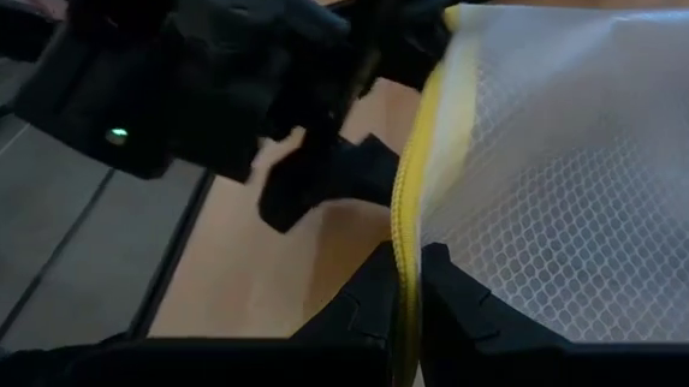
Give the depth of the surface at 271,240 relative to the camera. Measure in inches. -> 11.1 in
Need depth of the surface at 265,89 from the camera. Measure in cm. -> 15.1 cm
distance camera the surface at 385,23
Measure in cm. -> 16.7 cm
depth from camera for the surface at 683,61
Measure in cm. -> 19.6 cm
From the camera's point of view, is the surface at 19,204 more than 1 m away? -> Yes
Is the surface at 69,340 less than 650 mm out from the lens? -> No
